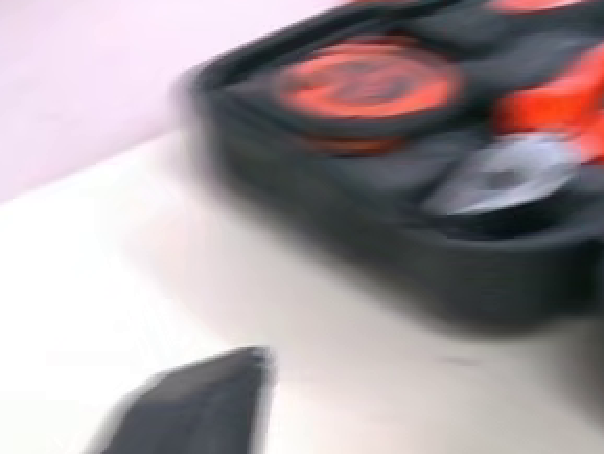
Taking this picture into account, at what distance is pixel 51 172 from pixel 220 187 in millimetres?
58

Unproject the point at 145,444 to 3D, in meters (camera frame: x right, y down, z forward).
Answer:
(-0.014, 0.020, 0.078)

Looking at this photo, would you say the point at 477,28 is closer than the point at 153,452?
No

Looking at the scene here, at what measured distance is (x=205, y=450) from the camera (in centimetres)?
8.2

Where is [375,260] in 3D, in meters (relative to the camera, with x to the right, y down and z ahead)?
(0.019, 0.008, 0.212)

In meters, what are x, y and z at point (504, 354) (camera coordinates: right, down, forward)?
(0.049, 0.031, 0.197)

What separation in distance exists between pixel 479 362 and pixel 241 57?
0.425ft

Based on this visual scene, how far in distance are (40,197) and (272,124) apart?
0.085m

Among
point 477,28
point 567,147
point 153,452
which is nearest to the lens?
point 153,452

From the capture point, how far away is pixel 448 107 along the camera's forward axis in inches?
9.46

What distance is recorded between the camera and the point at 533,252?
0.596 feet

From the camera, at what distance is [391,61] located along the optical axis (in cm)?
26.7

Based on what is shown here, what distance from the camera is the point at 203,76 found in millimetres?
264

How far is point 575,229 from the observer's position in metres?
0.183

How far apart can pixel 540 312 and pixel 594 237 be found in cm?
2.3

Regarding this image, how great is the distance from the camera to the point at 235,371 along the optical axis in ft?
0.318

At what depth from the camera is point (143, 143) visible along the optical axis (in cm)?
30.5

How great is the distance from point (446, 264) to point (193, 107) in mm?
105

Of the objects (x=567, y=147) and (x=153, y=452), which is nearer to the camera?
(x=153, y=452)

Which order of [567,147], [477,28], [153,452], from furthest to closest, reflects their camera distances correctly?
[477,28]
[567,147]
[153,452]

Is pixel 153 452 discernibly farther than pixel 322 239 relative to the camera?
No

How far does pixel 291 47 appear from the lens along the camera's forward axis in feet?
0.929

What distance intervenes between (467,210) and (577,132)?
5.0cm
